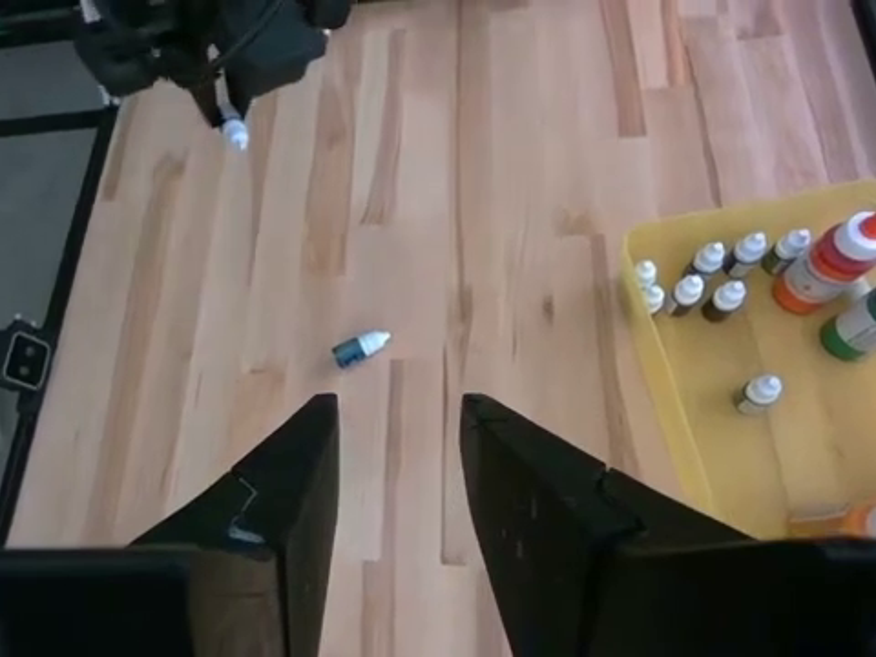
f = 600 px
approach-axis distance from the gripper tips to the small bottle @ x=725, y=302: 30.7 centimetres
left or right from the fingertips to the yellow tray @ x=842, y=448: right
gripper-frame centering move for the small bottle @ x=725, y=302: 25.6 centimetres to the right / 7.8 centimetres down
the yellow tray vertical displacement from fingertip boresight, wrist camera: 16.6 centimetres down
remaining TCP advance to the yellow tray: 25.4 centimetres
